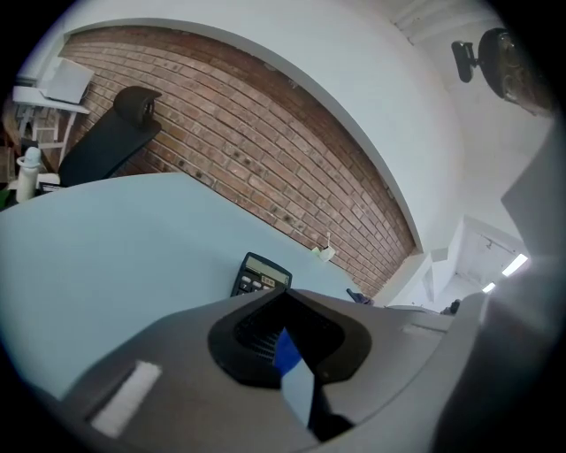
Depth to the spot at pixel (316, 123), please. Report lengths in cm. 58.4 centimeters
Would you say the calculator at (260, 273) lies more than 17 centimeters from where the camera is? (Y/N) Y
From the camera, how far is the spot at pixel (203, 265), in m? 0.221 meters
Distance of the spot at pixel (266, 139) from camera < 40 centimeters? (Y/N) N
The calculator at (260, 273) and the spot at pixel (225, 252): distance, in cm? 10.8 centimeters
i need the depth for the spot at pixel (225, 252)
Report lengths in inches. 11.8 inches
